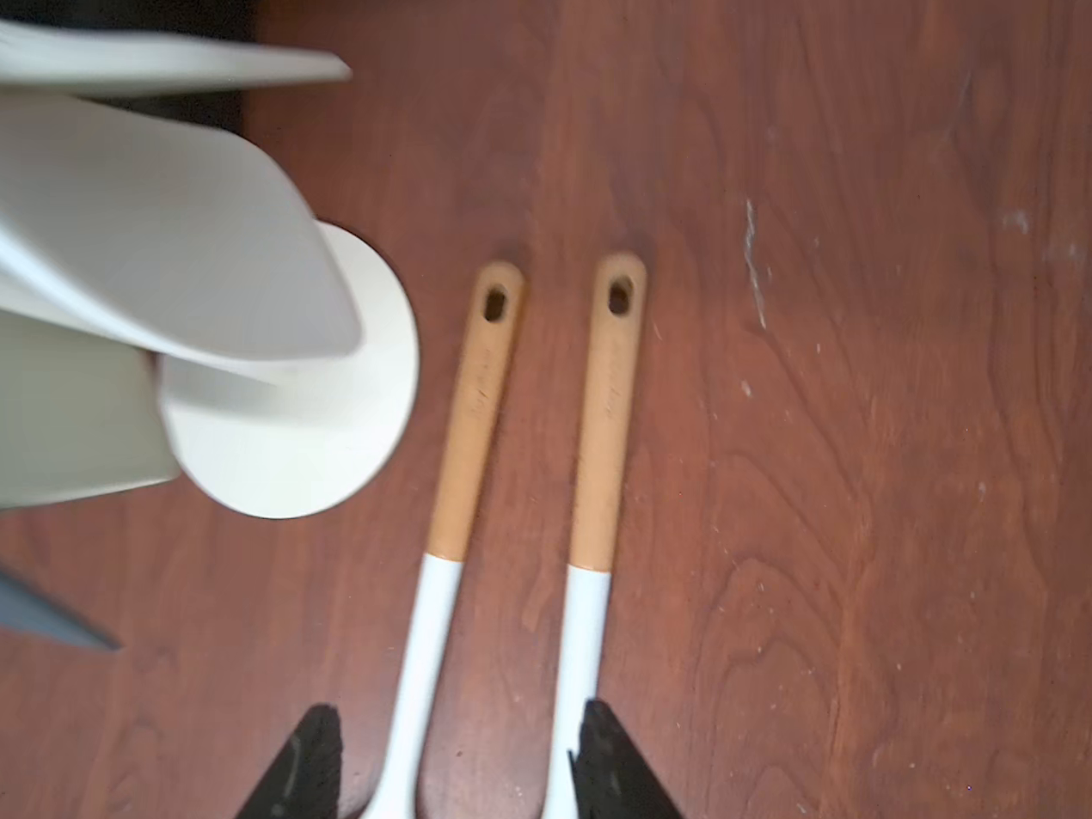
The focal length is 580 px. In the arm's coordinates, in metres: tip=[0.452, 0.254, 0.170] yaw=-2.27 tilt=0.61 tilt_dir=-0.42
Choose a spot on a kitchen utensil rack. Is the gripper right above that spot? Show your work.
Kitchen utensil rack: pixel (325, 439)
Spot straight below the gripper: (534, 580)
Error right in the picture: about -0.099 m
Error up in the picture: about 0.058 m
Picture right, in the arm's axes = (cos(yaw), sin(yaw)) = (cos(-2.27), sin(-2.27)) = (-0.644, -0.765)
Picture up, in the arm's axes = (-sin(yaw), cos(yaw)) = (0.765, -0.644)
Move = error right * picture right + error up * picture up = -0.099 * (-0.644, -0.765) + 0.058 * (0.765, -0.644) = (0.108, 0.038) m
Goal = tip + move = (0.452, 0.254) + (0.108, 0.038) = (0.560, 0.292) m
Distance to move = sqrt(0.108^2 + 0.038^2) = 0.114 m
Lined up (within 0.02 m)? 0.114 >= 0.02, so no
